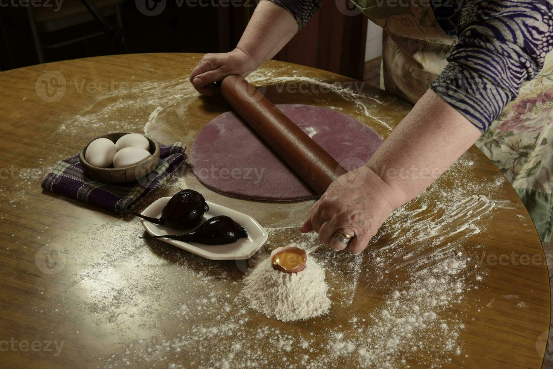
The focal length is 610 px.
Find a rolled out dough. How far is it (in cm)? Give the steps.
Position in the image: (261, 165)
Opposite edges: (192, 166), (379, 137)
Size in the image = sqrt((379 - 192)^2 + (166 - 137)^2) = 189 px
Physical size ≈ 35.6 cm
Depth = focal length * physical size / size in the image = 610 * 35.6 / 189 = 114.9 cm
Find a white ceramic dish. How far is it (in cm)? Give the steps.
Position in the image: (210, 249)
Opposite edges: (140, 220), (263, 243)
Size in the image = sqrt((263 - 140)^2 + (243 - 220)^2) = 125 px
Physical size ≈ 19.0 cm
Depth = focal length * physical size / size in the image = 610 * 19.0 / 125 = 92.7 cm
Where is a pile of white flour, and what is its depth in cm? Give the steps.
Position in the image: (287, 292)
Opposite edges: (244, 288), (329, 299)
Size in the image = sqrt((329 - 244)^2 + (299 - 288)^2) = 86 px
Physical size ≈ 11.9 cm
Depth = focal length * physical size / size in the image = 610 * 11.9 / 86 = 84.4 cm
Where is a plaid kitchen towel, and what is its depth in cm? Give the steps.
Position in the image: (107, 192)
Opposite edges: (42, 188), (185, 160)
Size in the image = sqrt((185 - 42)^2 + (188 - 160)^2) = 146 px
Physical size ≈ 24.2 cm
Depth = focal length * physical size / size in the image = 610 * 24.2 / 146 = 101.1 cm
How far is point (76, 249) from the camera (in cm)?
91.2
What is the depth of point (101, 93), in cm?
133.0
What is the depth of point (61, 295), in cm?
84.4
